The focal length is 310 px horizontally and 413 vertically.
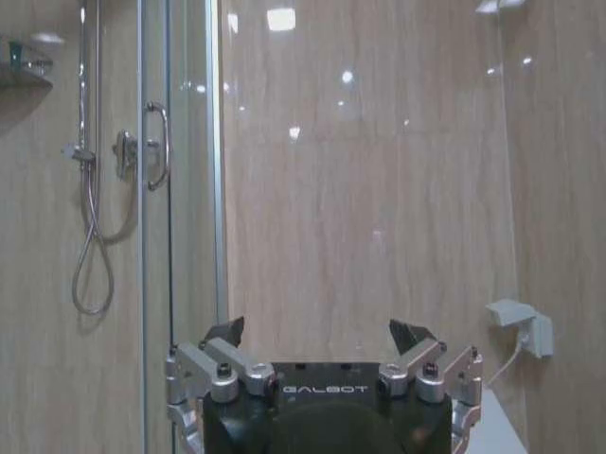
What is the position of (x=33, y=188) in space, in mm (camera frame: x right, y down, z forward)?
(-1007, -119, 1151)

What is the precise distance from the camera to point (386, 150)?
1.150 meters

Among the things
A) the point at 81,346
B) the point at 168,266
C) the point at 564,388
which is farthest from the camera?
the point at 81,346

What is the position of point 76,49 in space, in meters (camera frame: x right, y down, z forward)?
(-0.885, -0.531, 1.200)

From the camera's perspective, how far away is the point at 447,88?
3.786 ft

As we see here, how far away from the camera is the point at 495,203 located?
44.18 inches

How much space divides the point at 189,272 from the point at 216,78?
0.571 m

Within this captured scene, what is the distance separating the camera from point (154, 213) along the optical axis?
2.310 feet

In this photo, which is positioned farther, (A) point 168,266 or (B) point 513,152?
(B) point 513,152

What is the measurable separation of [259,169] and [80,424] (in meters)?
0.908

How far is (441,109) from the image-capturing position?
115.1cm

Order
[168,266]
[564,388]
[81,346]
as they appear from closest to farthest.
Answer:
[168,266] < [564,388] < [81,346]

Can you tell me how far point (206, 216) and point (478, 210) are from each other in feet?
3.201

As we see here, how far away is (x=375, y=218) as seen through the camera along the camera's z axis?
1.134 meters

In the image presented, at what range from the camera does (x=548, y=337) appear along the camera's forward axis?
92.4 centimetres

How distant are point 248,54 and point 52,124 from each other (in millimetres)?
769

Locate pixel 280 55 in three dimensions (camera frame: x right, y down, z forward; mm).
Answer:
(-88, -505, 1178)

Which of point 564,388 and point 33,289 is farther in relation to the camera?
point 33,289

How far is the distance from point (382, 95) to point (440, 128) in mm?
238

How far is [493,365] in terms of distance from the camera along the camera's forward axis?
1.066m

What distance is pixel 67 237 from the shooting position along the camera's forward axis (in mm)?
1130

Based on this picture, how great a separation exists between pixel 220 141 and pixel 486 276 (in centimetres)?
103.8
